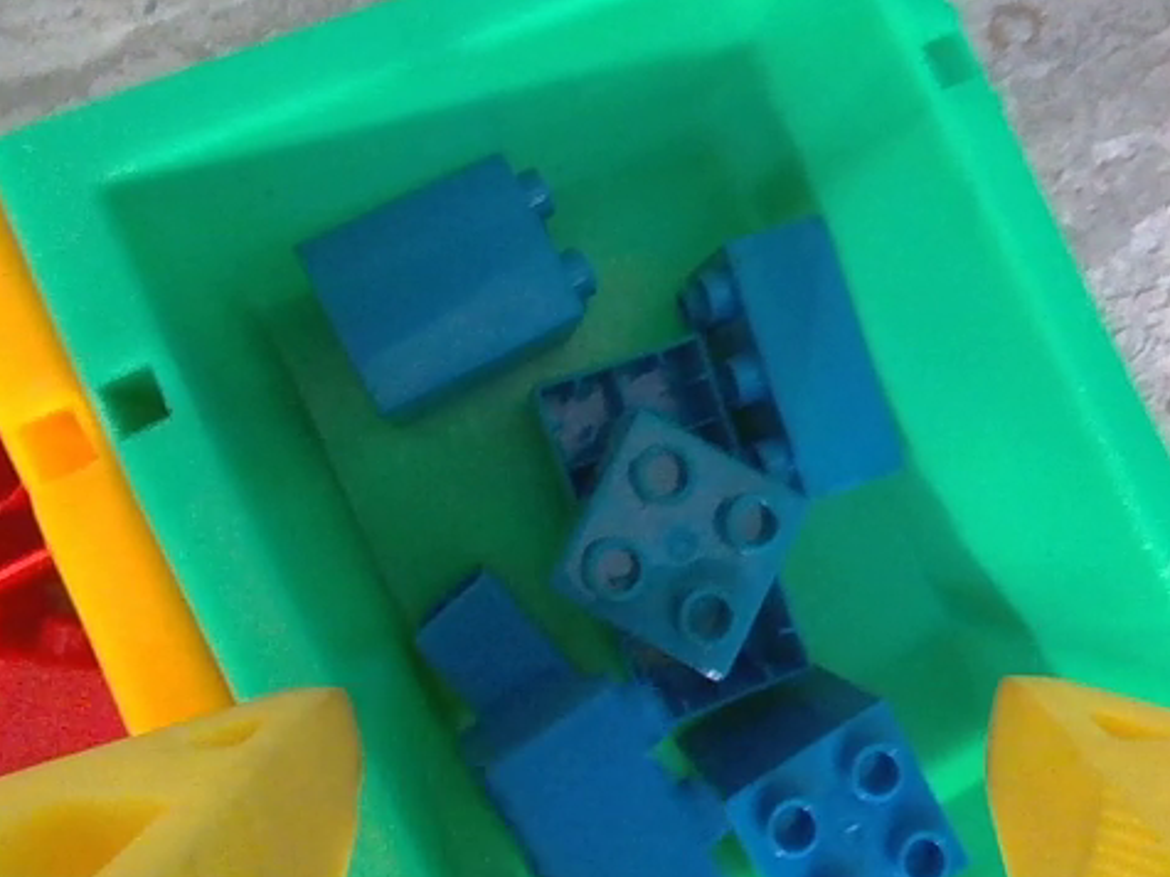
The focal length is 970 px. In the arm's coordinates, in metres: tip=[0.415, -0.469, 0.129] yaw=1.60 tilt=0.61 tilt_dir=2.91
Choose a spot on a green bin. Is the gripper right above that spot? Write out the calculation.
Green bin: pixel (447, 52)
Going straight down, the gripper lands at: (613, 669)
Gap right in the image: about -0.025 m
Gap up in the image: about 0.079 m
Image right, in the arm's axes = (cos(yaw), sin(yaw)) = (cos(1.60), sin(1.60)) = (-0.029, 1.000)
Image up, in the arm's axes = (-sin(yaw), cos(yaw)) = (-1.000, -0.029)
Move = gap right * image right + gap up * image up = -0.025 * (-0.029, 1.000) + 0.079 * (-1.000, -0.029) = (-0.078, -0.027) m
New position = tip + move = (0.415, -0.469) + (-0.078, -0.027) = (0.337, -0.496) m
Distance to move = sqrt((-0.078)^2 + (-0.027)^2) = 0.083 m
Lined up (within 0.02 m)? 0.083 >= 0.02, so no
